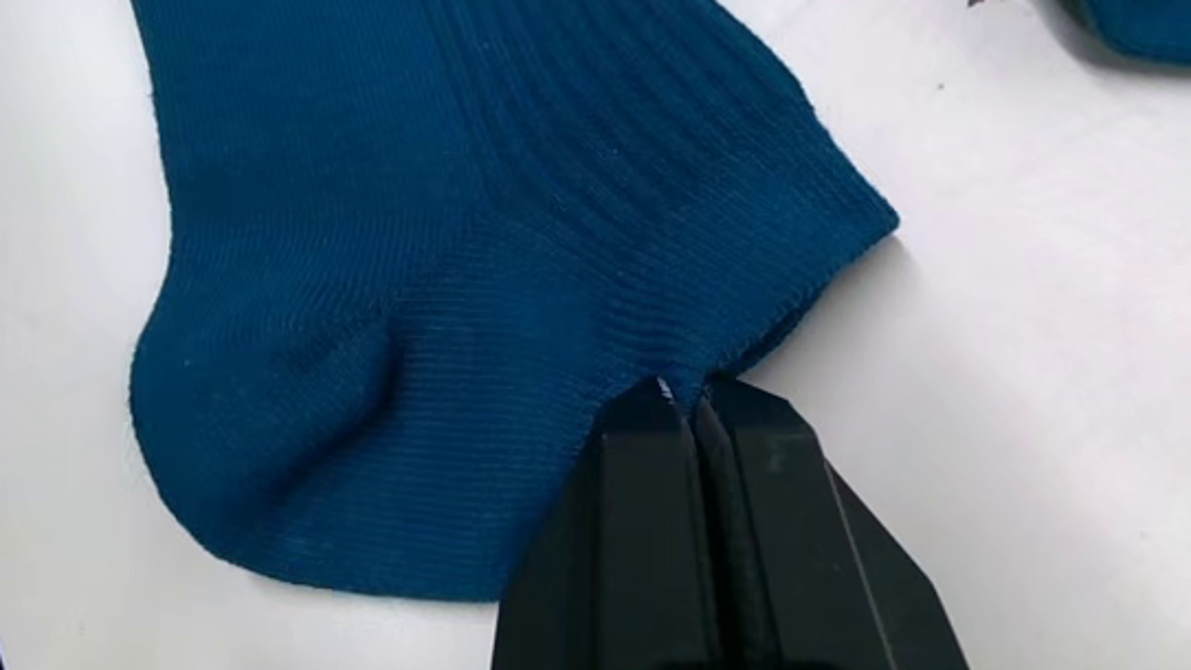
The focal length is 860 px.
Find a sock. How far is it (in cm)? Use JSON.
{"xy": [493, 179], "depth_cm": 11.2}
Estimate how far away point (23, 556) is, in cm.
11.2
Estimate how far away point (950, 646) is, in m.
0.061
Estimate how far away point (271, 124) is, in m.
0.119
